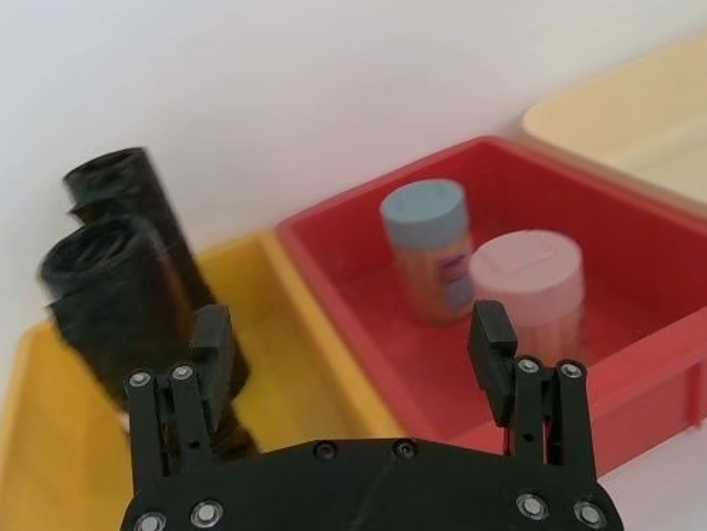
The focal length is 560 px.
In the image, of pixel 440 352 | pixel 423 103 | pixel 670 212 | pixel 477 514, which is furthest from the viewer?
pixel 423 103

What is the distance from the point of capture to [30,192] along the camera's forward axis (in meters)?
0.32

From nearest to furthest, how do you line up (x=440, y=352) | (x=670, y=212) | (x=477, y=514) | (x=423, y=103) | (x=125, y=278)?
(x=477, y=514) < (x=125, y=278) < (x=670, y=212) < (x=440, y=352) < (x=423, y=103)

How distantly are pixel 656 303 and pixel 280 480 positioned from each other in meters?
0.27

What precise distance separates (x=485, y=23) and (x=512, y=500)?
0.38 meters

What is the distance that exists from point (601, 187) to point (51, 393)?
1.158ft

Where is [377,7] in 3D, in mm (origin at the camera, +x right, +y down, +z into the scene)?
(16, -171, 370)

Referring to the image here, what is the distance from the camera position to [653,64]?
0.47m

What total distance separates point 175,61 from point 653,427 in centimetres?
32.0

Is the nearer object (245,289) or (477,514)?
(477,514)

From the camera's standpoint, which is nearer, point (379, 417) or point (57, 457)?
point (379, 417)

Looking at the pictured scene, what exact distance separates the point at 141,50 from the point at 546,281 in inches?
10.15

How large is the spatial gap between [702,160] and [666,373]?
340mm

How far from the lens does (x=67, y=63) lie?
0.31 meters

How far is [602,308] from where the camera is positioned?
0.34 metres

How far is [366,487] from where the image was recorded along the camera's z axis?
0.11 m

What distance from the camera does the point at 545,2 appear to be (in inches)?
16.63

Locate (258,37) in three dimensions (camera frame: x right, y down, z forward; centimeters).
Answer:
(-6.0, -14.2, 34.5)

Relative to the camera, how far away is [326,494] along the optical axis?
0.11 metres

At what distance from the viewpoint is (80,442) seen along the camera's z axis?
33.4 centimetres

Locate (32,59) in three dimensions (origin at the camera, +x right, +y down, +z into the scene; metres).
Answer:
(-0.178, -0.114, 0.300)

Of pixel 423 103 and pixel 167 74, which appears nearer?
pixel 167 74

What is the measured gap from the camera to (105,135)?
329 mm
